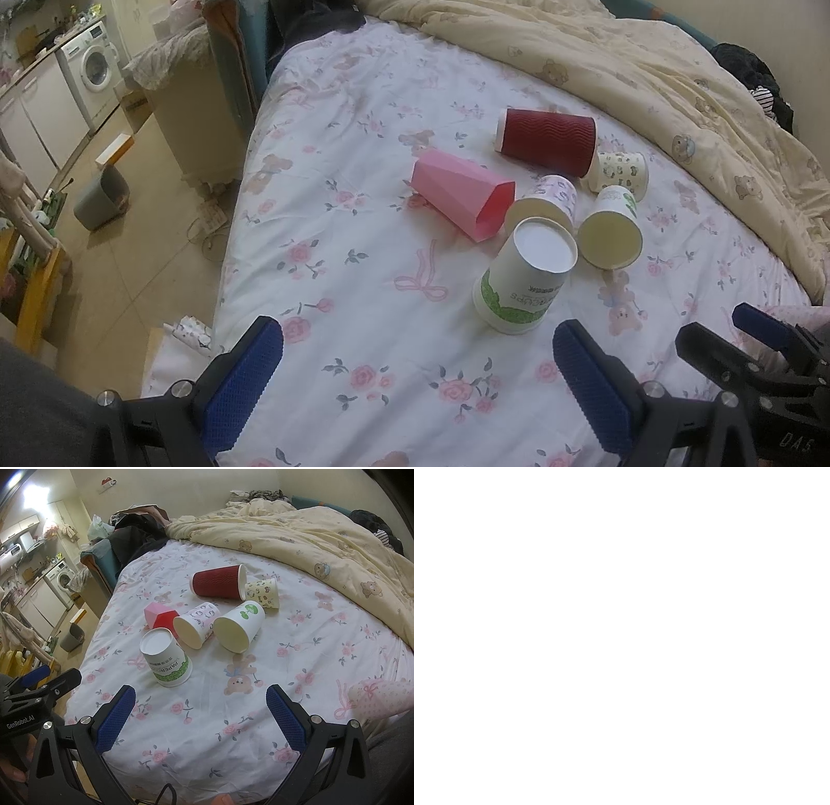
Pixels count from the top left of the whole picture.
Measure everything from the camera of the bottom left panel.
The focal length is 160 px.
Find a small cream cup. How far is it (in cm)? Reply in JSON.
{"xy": [263, 593], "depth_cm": 29.1}
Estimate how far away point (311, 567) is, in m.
0.32
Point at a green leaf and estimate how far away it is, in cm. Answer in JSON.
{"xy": [239, 629], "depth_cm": 22.9}
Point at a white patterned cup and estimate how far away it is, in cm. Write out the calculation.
Position in the image: (198, 624)
Endpoints: (191, 609), (207, 639)
Apparent span = sqrt((207 - 191)^2 + (639 - 609)^2) = 34 px
Real span: about 5.8 cm
Distance from the camera = focal length * real span / apparent span = 160 * 5.8 / 34 = 27.3 cm
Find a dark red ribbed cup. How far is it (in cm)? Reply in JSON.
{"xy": [219, 584], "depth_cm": 33.5}
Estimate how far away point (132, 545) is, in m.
0.77
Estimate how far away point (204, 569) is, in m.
0.50
